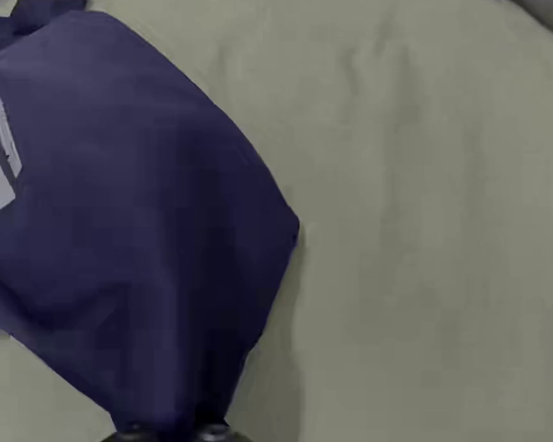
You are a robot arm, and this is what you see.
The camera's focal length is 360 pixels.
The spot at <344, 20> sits 27.2 centimeters from the camera.
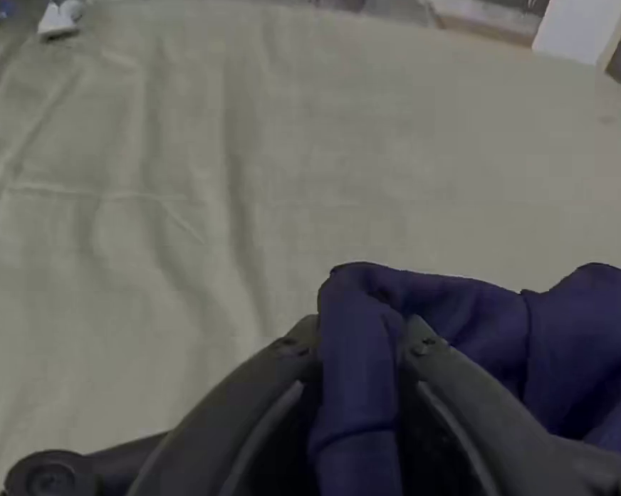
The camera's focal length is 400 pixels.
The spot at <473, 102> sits 51.0 centimeters from the camera.
